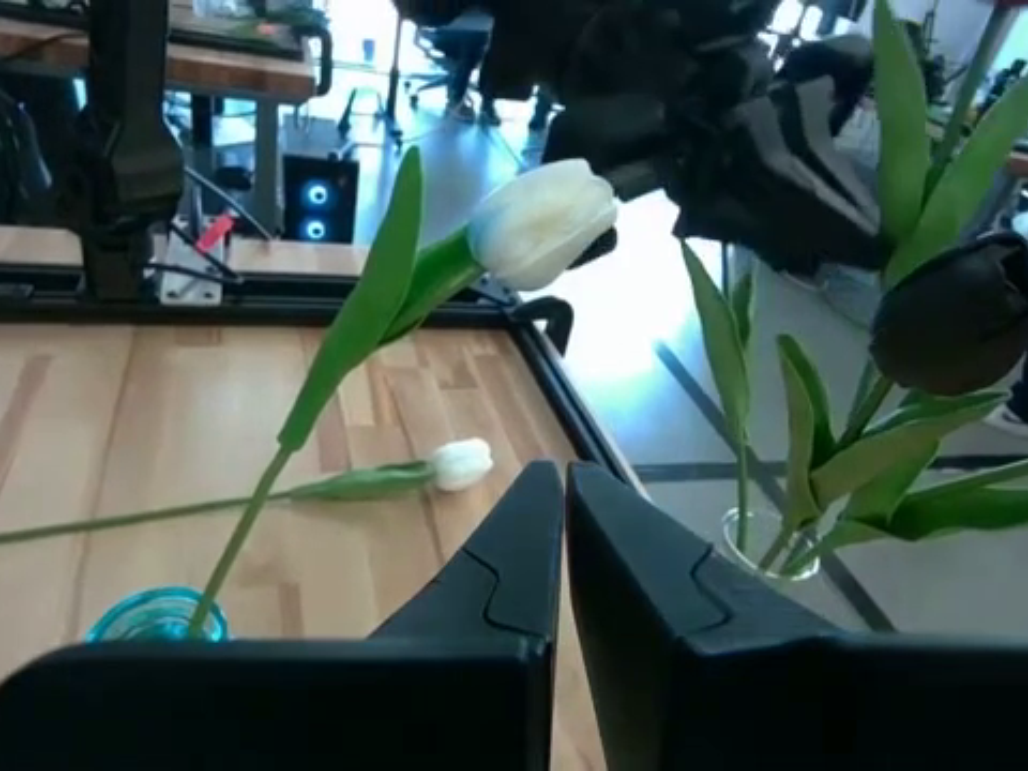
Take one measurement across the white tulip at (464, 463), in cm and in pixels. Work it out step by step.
True size ≈ 4.2 cm
Edges: (436, 471), (492, 456)
Apparent size = √((492 - 436)² + (471 - 456)²) = 58 px
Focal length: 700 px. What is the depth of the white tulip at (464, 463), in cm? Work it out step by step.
Distance = focal length × true size / apparent size = 700 × 4.2 / 58 = 50.7 cm
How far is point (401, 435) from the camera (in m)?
0.56
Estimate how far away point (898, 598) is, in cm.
169.7
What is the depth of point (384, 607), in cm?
42.1
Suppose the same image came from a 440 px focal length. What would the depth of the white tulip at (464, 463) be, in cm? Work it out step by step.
Distance = focal length × true size / apparent size = 440 × 4.2 / 58 = 31.9 cm
